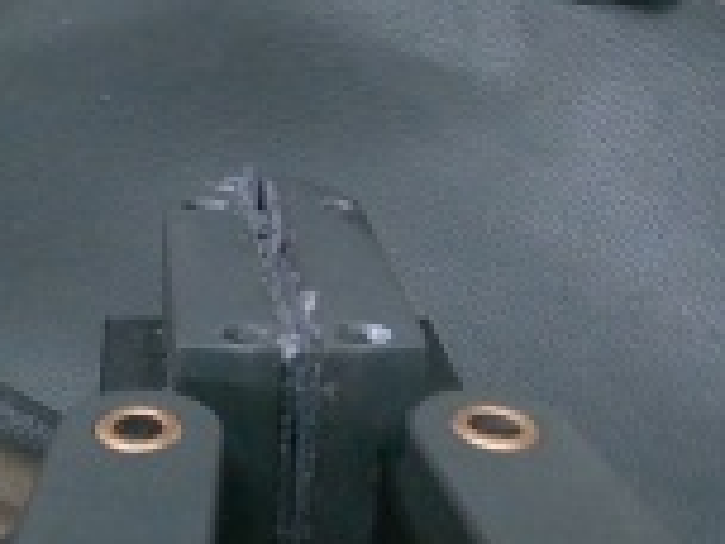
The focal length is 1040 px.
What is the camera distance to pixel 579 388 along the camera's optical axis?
0.134 metres

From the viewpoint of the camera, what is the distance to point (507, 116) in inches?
6.35

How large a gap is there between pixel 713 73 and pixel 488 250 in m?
0.043

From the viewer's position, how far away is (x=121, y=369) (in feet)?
0.302

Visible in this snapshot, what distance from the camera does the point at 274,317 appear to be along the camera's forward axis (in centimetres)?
8.5

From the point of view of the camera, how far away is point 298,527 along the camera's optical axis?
8.3 centimetres

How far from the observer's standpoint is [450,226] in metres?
0.152

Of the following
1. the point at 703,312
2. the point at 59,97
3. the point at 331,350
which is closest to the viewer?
the point at 331,350

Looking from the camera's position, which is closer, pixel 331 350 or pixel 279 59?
pixel 331 350

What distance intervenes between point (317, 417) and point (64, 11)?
112mm

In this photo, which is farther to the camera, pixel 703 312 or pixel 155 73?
pixel 155 73

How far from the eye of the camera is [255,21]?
6.62 inches

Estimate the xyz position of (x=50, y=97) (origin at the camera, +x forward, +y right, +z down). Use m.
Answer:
(0.163, -0.051, -0.028)

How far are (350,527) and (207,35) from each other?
0.344ft

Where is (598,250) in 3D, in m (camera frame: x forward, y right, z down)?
(0.148, 0.031, -0.003)

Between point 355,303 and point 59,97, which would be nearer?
point 355,303

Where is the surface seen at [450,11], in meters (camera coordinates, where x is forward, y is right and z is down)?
(0.168, 0.014, -0.042)

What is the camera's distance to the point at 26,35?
0.166 metres

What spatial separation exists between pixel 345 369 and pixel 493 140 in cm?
8.5

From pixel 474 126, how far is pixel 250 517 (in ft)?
0.304

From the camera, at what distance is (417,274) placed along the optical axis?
0.146m

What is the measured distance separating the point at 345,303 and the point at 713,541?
56 mm

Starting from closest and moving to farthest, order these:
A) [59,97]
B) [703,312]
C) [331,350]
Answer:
[331,350]
[703,312]
[59,97]
